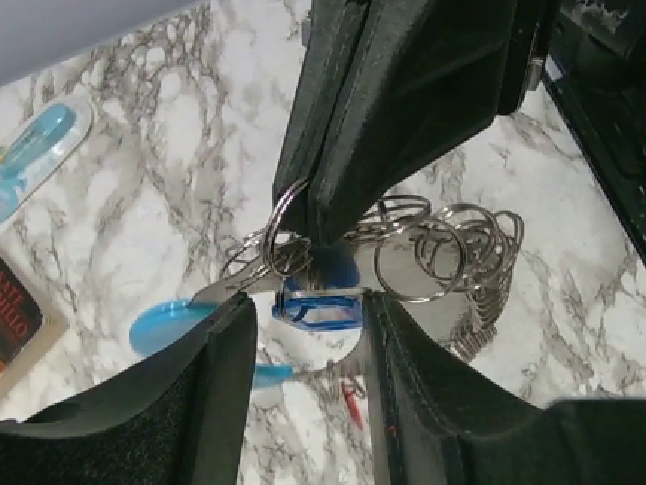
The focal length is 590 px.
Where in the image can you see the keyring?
(444,262)

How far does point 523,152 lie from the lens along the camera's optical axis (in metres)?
0.496

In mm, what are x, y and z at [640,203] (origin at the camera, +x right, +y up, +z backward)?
(257, 32, -463)

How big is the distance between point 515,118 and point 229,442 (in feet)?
1.514

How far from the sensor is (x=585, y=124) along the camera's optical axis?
489 mm

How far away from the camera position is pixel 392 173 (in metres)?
0.145

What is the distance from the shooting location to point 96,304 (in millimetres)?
537

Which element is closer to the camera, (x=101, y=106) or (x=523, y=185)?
(x=523, y=185)

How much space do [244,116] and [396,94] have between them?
45.4 centimetres

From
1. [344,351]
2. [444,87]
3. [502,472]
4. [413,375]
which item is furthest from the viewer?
[344,351]

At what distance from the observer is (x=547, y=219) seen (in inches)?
18.65

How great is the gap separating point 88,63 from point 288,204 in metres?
0.592

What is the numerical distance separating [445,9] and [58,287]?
50.0 cm

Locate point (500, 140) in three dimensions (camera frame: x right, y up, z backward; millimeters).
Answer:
(155, 89, -503)

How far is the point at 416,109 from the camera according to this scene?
15.1 centimetres

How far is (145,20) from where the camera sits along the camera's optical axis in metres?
0.672

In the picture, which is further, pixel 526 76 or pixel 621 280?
pixel 621 280

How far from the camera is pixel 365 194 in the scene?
135 mm
